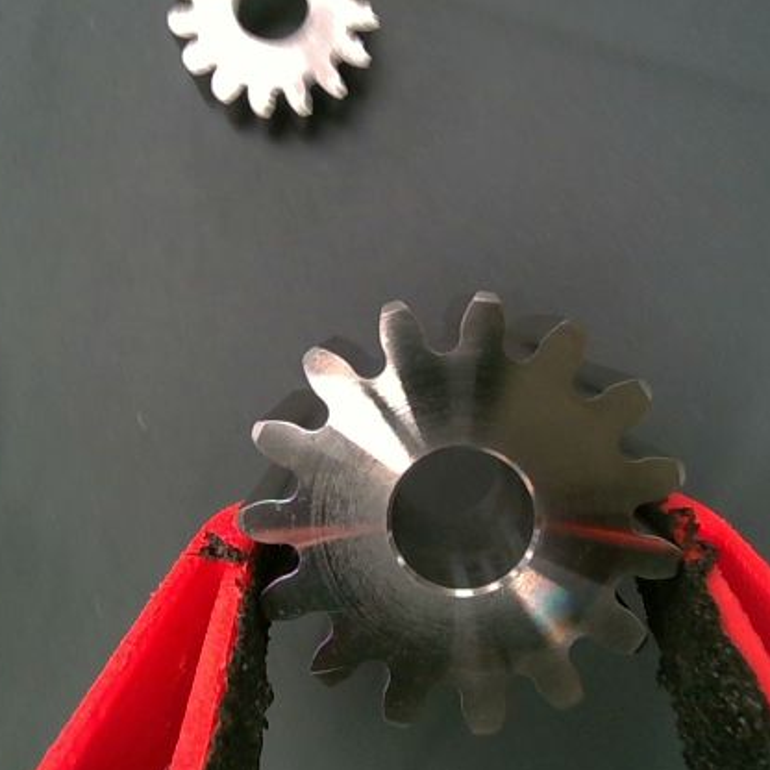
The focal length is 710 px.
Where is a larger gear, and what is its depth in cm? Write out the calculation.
Location: (471, 397)
Edges: (354, 667), (583, 346)
Span in pixels = sqrt((583 - 354)^2 + (667 - 346)^2) = 394 px
Actual span: about 4.4 cm
Depth = focal length * actual span / span in pixels = 710 * 4.4 / 394 = 7.9 cm
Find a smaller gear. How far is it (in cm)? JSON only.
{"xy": [273, 13], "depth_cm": 15.9}
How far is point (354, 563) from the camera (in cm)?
7.7
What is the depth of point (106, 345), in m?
0.165
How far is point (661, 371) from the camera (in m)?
0.176
